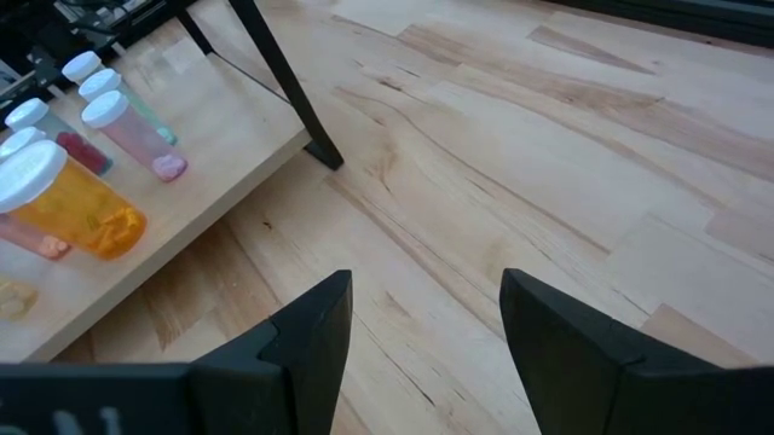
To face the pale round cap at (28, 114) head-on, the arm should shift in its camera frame up.
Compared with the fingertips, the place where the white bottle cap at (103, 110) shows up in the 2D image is higher.
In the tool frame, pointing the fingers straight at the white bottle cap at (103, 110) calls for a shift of 18.2cm left and 3.4cm up.
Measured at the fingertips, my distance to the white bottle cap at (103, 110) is 23.7cm.
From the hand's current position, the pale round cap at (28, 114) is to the left.
